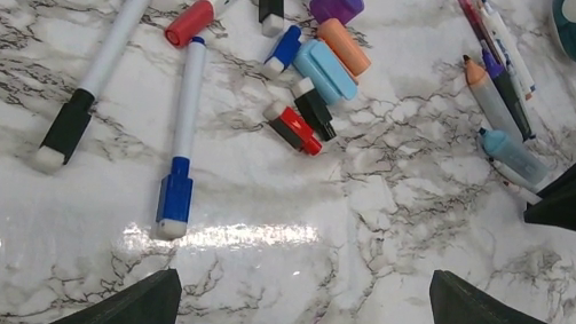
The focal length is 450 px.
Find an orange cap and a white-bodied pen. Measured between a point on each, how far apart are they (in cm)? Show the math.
Orange cap: pixel (332, 30), depth ~ 29.1 cm
White-bodied pen: pixel (57, 148), depth ~ 18.9 cm
Gap across the image ~ 15.2 cm
Depth gap = 29.1 - 18.9 = 10.2 cm
Straight-line distance = sqrt(gap across the image**2 + depth gap**2) = sqrt(15.2**2 + 10.2**2) = 18.3 cm
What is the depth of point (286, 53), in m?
0.272
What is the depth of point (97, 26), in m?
0.219
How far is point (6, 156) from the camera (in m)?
0.188
